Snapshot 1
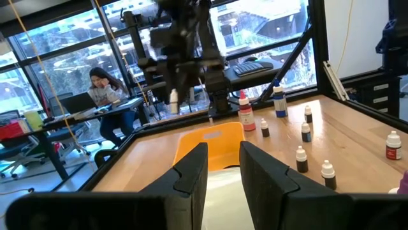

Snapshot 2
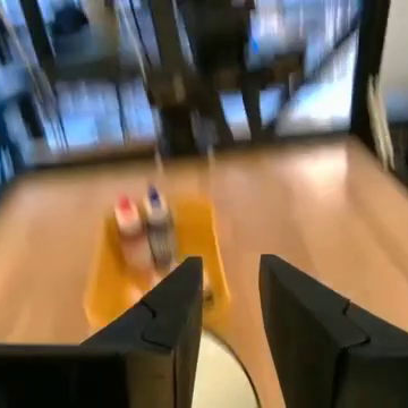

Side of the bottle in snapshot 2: left.
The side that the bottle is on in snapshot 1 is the right.
